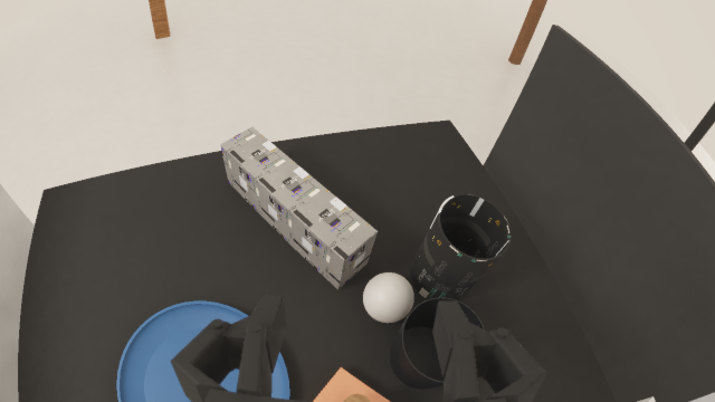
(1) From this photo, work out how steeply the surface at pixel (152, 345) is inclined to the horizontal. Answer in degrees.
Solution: 13
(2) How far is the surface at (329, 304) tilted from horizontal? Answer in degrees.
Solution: 0
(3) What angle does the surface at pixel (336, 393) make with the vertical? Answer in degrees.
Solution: 90
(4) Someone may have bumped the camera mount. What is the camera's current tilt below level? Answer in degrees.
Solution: 51
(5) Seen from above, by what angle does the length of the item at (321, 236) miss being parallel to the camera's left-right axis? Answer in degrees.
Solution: 43
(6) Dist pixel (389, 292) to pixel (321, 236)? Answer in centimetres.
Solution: 9
